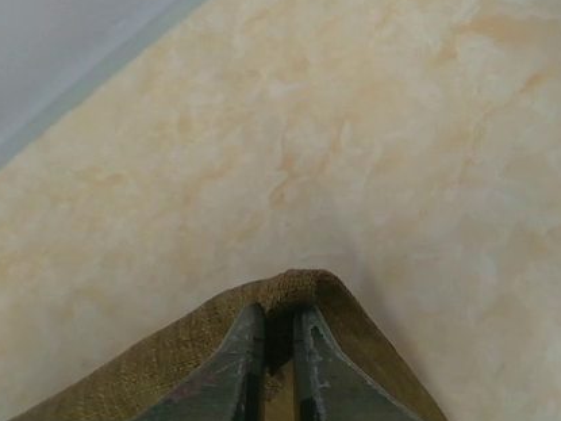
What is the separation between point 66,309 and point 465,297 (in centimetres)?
31.3

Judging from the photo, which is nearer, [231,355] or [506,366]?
[231,355]

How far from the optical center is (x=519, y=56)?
366 mm

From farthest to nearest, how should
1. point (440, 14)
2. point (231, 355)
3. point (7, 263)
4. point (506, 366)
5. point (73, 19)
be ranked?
point (7, 263) > point (73, 19) > point (440, 14) > point (506, 366) > point (231, 355)

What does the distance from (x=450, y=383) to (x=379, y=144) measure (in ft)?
0.53

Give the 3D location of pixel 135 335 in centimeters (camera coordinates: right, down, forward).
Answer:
(-10.9, 9.5, 44.3)

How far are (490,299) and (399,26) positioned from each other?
194 millimetres

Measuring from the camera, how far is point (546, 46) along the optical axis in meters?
0.36

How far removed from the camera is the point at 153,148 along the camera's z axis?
47.0 centimetres

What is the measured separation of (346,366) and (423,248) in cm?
27.8

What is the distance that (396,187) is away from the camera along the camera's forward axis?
382 millimetres

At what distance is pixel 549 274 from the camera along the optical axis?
0.33 meters

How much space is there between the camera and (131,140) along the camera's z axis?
48.0 cm

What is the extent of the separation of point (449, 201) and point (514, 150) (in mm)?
49

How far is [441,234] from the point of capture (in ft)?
1.20

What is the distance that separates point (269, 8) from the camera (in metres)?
0.45

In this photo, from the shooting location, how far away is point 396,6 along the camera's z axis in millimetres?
406

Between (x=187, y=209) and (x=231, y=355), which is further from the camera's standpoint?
(x=187, y=209)

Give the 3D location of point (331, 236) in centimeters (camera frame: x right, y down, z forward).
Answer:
(3.5, 1.8, 39.4)

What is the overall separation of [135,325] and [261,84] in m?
0.20

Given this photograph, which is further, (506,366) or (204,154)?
(204,154)

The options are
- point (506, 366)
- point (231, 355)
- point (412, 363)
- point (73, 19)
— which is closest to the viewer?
point (231, 355)

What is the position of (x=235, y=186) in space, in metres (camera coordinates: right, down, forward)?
(-0.032, -0.017, 0.432)
